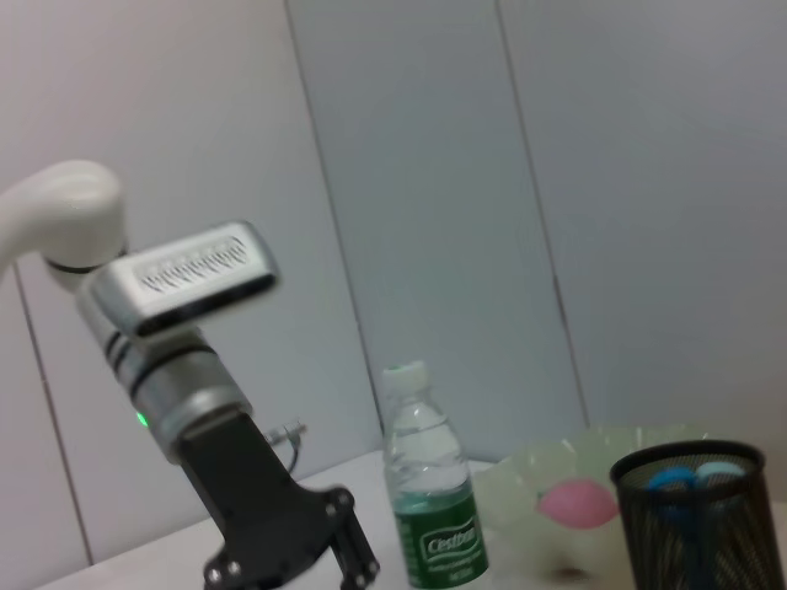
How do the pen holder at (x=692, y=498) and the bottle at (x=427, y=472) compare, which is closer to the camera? the pen holder
